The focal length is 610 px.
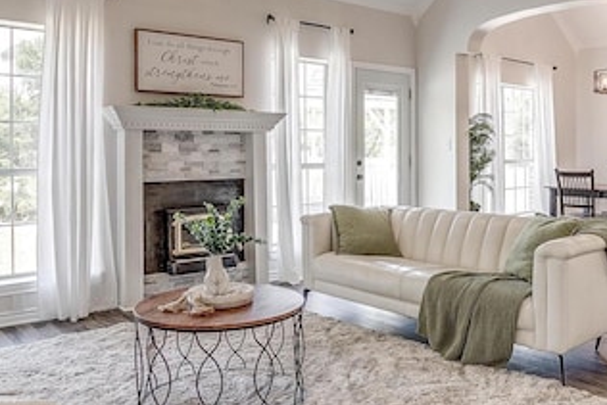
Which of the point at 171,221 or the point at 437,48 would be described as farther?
the point at 437,48

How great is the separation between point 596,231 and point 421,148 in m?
3.74

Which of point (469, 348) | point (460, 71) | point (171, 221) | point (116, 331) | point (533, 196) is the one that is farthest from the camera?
point (533, 196)

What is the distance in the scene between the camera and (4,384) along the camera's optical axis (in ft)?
11.9

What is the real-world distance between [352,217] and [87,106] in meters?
2.24

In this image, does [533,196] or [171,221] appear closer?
[171,221]

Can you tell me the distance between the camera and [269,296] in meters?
3.43

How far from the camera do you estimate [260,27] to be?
593 cm

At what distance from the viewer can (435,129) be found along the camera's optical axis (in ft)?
22.7

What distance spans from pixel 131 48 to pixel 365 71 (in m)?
2.60

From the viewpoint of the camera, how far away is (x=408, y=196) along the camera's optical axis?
23.5 feet

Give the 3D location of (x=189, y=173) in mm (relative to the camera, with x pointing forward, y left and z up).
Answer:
(5534, 978, 270)

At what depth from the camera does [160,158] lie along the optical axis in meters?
5.35

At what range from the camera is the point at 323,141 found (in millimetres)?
6448

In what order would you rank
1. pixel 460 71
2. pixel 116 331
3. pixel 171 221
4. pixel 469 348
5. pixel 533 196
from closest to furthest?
pixel 469 348 < pixel 116 331 < pixel 171 221 < pixel 460 71 < pixel 533 196

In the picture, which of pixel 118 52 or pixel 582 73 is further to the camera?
pixel 582 73

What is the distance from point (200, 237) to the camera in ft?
10.7

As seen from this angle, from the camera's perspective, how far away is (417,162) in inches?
281

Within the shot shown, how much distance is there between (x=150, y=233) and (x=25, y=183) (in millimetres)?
1006

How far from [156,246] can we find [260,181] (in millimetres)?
1074

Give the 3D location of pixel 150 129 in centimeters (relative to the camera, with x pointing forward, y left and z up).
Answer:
(513, 122, 61)

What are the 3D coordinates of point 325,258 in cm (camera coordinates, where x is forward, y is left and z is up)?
(469, -19, -41)

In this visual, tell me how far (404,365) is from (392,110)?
13.3ft
